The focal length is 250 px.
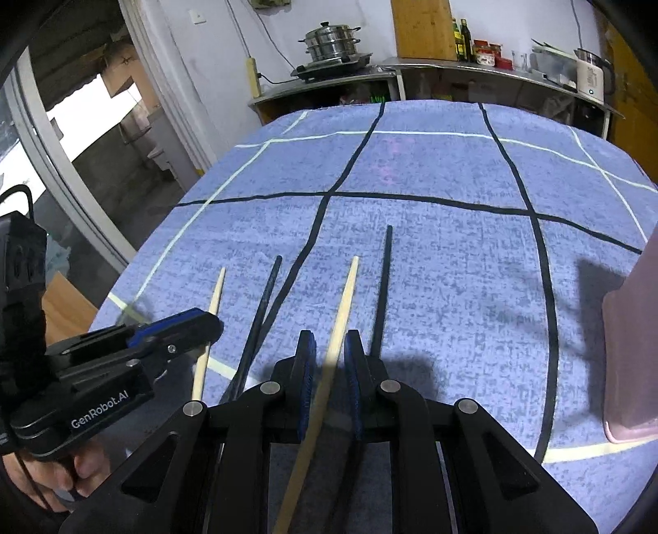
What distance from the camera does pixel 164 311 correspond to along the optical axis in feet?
0.58

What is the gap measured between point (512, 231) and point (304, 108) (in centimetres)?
133.3

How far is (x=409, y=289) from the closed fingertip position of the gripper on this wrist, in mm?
53

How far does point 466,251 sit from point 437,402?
101 millimetres

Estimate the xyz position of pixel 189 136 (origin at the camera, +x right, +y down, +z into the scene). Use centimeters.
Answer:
(-64.4, -65.7, 92.9)

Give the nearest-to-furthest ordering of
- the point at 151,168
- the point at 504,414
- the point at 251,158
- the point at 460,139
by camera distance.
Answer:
the point at 504,414 → the point at 460,139 → the point at 251,158 → the point at 151,168

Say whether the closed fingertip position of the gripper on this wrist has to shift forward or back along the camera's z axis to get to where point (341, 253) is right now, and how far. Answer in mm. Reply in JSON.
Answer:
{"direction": "forward", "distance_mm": 35}

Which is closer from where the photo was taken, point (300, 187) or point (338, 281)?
point (338, 281)

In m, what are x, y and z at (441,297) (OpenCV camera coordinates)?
(0.062, 0.011, 0.126)

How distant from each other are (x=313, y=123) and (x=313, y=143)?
0.10 meters

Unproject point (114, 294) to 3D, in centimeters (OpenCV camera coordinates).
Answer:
(-24.7, 2.1, 21.8)

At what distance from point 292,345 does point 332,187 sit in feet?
0.47

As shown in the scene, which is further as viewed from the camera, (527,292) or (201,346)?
(201,346)

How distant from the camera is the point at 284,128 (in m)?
0.38

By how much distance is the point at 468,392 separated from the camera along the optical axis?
92 millimetres

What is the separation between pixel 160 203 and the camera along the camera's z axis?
7.125 feet

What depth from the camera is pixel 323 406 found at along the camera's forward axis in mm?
108

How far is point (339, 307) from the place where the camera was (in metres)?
0.14

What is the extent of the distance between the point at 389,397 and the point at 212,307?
0.14m

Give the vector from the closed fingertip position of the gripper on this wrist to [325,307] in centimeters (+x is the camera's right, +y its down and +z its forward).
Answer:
(-0.2, -1.9, 1.3)

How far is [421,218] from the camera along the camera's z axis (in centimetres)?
16.4

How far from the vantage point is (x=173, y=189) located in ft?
7.42

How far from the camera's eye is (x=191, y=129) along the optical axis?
34.76 inches

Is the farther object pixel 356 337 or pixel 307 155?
pixel 307 155

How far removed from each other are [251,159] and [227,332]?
265mm

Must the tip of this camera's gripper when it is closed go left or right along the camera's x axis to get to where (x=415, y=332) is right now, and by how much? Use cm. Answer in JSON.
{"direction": "right", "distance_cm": 4.3}

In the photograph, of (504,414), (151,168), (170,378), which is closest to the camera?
(504,414)
